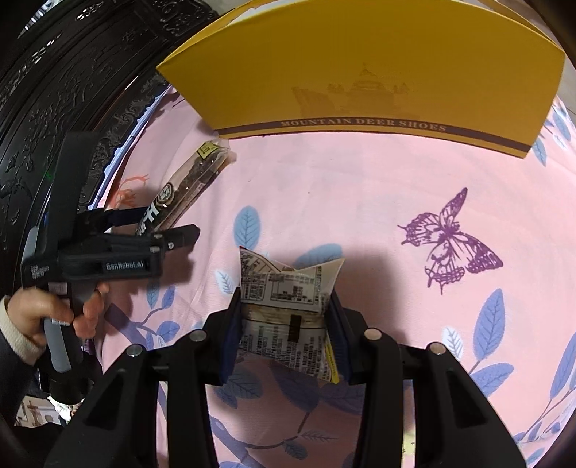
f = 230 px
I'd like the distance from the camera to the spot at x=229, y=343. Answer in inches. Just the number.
3.2

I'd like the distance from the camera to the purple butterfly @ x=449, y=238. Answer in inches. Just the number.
4.6

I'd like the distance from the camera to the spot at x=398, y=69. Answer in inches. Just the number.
3.9

